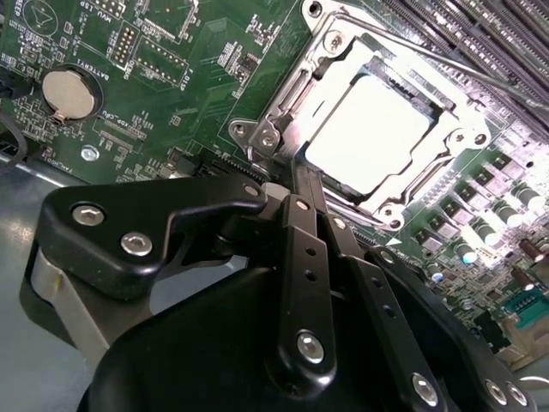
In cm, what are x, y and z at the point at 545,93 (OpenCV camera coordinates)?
(11.4, -4.6, 14.1)

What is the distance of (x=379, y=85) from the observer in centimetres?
13.2

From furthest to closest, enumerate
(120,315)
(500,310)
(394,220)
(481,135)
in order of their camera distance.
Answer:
(500,310)
(394,220)
(481,135)
(120,315)

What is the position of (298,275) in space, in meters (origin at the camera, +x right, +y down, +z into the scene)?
(0.006, 0.017, 0.080)

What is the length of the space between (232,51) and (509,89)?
115 millimetres

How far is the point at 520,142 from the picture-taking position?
0.155 m

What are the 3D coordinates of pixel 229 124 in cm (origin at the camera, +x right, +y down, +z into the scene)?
(-1.9, -3.4, 14.8)

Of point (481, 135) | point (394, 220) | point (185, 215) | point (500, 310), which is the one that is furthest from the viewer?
point (500, 310)

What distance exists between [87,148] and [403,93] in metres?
0.139

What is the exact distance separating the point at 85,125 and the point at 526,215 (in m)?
0.221

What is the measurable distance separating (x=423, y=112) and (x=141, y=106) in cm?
11.9

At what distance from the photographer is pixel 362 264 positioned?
0.321 ft

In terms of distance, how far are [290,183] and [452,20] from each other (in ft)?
0.284

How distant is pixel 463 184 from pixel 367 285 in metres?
0.109

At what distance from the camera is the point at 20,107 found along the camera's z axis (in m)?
0.144

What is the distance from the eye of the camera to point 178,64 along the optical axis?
13.6 centimetres

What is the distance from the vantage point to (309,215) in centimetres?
11.4

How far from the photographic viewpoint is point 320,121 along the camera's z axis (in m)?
0.141

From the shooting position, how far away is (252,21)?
128 mm

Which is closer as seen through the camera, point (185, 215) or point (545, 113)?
point (185, 215)

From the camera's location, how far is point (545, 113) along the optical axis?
147 millimetres

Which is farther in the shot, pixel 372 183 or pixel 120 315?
pixel 372 183

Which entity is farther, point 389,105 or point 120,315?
point 389,105
